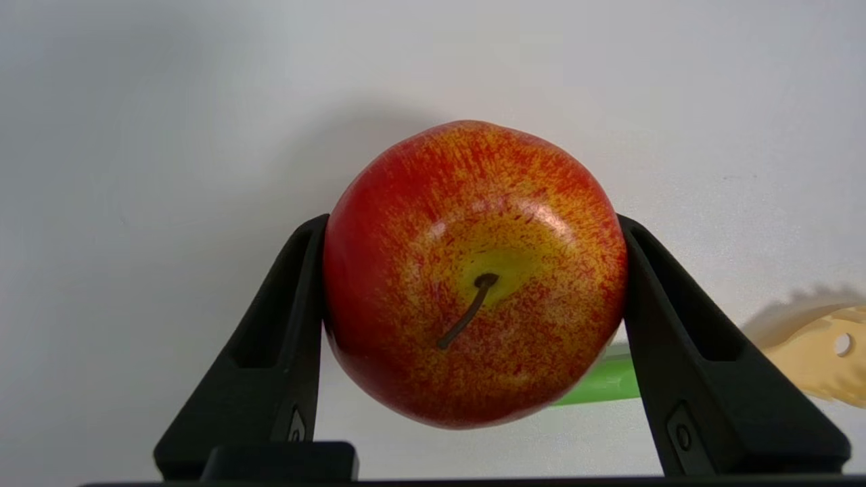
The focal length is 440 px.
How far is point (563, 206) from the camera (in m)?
0.089
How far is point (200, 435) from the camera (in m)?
0.063
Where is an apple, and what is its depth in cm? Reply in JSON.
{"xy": [476, 261], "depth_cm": 8.7}
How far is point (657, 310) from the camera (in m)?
0.088
